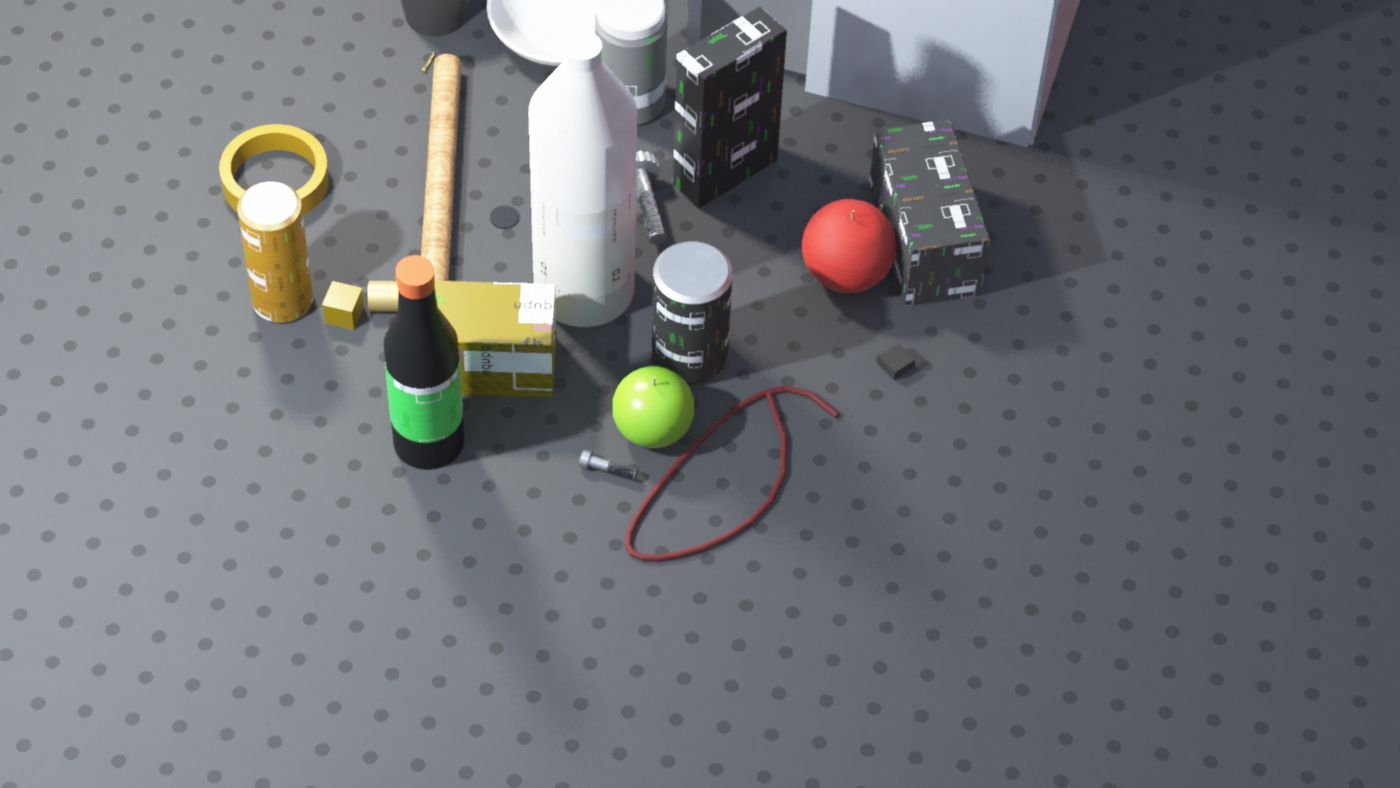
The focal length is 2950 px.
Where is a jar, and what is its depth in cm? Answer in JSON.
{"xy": [636, 49], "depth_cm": 261.4}
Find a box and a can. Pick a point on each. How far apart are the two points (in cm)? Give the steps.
Box: at (728, 106), depth ≈ 256.2 cm
Can: at (691, 311), depth ≈ 244.3 cm
Offset in the image plane ≈ 18.4 cm
Depth offset = 256.2 - 244.3 = 11.9 cm
Distance = sqrt(offset in the image plane^2 + depth offset^2) = sqrt(18.4^2 + 11.9^2) = 21.9 cm
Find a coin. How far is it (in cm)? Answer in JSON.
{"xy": [504, 217], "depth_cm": 263.3}
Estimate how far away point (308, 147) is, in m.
2.65
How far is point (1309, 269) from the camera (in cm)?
262.6
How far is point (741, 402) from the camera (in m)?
2.52
